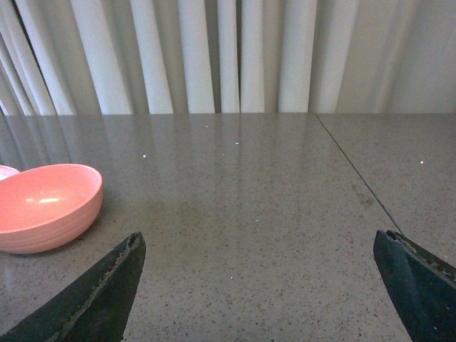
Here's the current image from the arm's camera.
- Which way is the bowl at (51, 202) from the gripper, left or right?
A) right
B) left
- B
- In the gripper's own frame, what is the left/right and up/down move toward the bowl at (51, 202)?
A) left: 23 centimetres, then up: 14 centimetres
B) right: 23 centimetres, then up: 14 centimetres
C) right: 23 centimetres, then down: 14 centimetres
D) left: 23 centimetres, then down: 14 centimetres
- D
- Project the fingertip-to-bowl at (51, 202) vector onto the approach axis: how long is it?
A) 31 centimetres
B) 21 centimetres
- B
